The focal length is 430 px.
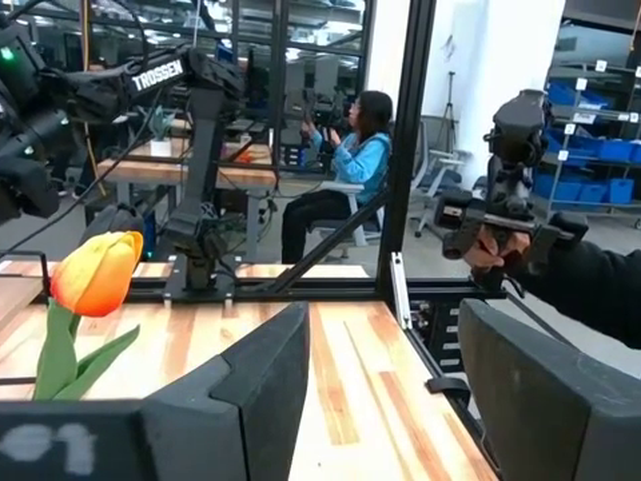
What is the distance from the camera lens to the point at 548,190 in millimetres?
4580

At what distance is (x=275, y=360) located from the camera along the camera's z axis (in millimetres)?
73

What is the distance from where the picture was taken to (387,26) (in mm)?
4559

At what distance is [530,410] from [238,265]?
917mm

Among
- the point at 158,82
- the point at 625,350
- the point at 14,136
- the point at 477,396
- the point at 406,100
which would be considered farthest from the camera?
the point at 625,350

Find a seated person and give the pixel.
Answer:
(349, 166)

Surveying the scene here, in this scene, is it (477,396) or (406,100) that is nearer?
(477,396)

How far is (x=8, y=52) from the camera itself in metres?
0.47

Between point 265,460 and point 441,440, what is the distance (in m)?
0.53

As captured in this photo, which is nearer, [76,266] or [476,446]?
[76,266]

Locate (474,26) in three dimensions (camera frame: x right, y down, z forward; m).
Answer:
(1.502, -2.082, 4.105)

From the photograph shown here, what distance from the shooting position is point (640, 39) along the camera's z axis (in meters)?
4.56

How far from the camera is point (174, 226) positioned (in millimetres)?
758

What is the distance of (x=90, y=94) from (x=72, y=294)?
1.351ft

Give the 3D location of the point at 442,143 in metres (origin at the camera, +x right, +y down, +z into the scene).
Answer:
(1.270, -1.001, 4.411)

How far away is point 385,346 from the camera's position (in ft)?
2.36

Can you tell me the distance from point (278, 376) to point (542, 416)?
0.04m

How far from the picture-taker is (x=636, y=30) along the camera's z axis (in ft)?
14.80
